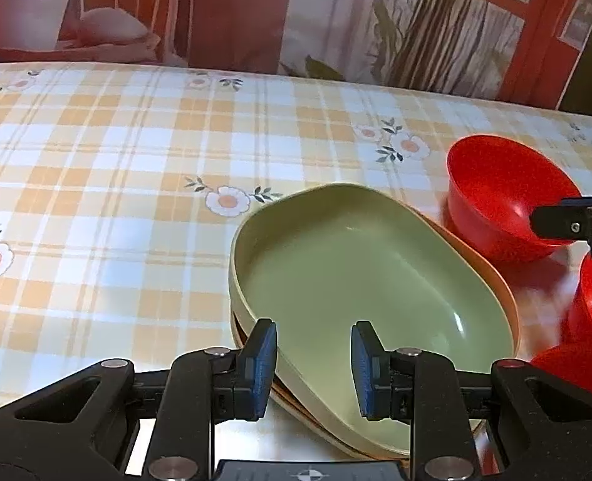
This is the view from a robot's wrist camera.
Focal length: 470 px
### How far is the red bowls at column 502, row 198 located from the spot at column 485, row 4?
0.278 m

### As seen in the photo, which lies farther from the camera: the spot at column 307, row 47 or the checked tablecloth at column 83, row 198?
the spot at column 307, row 47

### Compute the depth of the spot at column 193, row 275 in camera coordinates.
0.289 m

